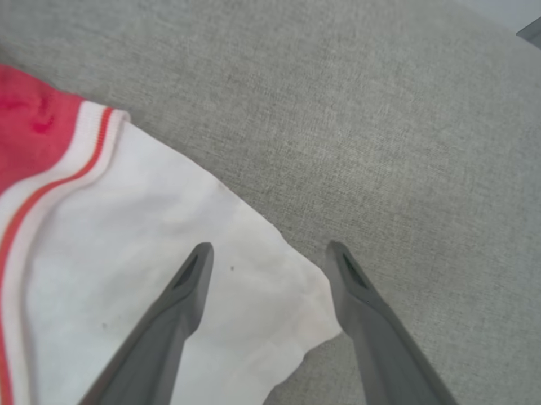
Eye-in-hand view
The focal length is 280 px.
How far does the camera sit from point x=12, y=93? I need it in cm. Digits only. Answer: 10.5
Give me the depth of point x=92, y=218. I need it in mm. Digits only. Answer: 108
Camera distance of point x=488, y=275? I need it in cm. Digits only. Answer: 15.5
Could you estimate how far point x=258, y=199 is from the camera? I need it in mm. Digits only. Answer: 130
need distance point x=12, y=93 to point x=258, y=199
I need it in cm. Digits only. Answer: 11.2
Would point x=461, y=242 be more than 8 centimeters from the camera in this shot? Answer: Yes.
